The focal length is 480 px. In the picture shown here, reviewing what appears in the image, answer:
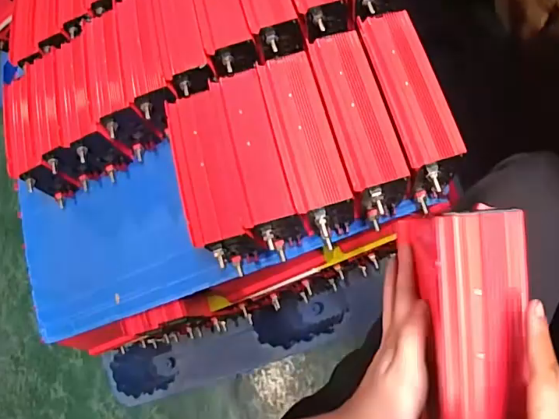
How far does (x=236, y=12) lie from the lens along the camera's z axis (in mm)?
626

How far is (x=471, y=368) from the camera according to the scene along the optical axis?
30.1 cm

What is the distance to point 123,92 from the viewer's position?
66.7 centimetres

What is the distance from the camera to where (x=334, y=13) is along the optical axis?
60.9cm

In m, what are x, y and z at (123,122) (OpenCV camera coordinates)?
(-0.242, -0.127, 0.700)

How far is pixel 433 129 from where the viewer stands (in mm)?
507

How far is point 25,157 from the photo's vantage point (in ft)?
2.38

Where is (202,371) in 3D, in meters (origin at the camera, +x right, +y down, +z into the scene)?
(-0.198, 0.388, 1.112)

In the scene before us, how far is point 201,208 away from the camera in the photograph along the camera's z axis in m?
0.59

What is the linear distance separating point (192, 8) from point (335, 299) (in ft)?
2.36

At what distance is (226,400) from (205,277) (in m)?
0.55

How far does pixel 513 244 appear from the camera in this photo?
294 mm

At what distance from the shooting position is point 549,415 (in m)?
0.24

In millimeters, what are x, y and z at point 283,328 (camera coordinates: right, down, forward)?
(4, 264, 1050)
